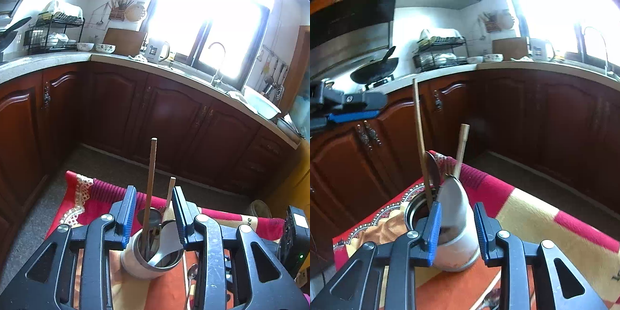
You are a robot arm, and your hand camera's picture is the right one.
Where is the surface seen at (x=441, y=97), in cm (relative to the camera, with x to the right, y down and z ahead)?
(-13.4, -33.8, 80.6)

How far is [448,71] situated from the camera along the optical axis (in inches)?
29.73

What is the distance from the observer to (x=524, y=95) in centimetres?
77.1

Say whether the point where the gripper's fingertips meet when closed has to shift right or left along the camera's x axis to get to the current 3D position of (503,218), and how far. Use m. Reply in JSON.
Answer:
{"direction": "right", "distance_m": 0.078}

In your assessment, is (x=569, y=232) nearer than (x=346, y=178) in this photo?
Yes

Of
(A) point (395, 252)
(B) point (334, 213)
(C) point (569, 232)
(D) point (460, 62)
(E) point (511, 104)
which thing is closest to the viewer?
(A) point (395, 252)

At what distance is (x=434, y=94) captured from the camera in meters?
0.768

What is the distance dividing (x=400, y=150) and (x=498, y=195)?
0.633 m

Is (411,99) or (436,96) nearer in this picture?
(411,99)

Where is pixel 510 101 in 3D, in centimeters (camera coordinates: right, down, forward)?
(29.2, -34.1, 86.7)

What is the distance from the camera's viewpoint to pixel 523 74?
2.302ft

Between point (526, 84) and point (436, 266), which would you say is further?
point (526, 84)

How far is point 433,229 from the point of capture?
8.3 cm

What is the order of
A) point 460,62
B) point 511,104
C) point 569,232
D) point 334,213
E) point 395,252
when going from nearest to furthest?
1. point 395,252
2. point 569,232
3. point 334,213
4. point 511,104
5. point 460,62

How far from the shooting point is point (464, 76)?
868mm

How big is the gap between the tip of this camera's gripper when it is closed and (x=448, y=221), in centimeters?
3.6

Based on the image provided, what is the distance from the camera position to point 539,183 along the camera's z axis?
3.082ft

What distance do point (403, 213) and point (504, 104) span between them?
0.865 metres

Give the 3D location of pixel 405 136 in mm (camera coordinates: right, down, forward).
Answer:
(-315, -104, 728)

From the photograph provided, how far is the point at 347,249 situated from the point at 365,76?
0.847 metres

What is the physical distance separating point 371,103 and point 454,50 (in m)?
1.584

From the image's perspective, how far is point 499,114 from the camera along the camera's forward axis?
3.211 ft

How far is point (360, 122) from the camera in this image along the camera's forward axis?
1.761 feet

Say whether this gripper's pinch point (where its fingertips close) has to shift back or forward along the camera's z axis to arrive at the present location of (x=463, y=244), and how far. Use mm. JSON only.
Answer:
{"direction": "forward", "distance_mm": 32}

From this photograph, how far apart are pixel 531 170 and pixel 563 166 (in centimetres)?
27.8

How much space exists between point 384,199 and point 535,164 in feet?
3.365

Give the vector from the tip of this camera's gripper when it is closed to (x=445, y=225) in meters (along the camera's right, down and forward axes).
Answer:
(-0.013, 0.029, 0.024)
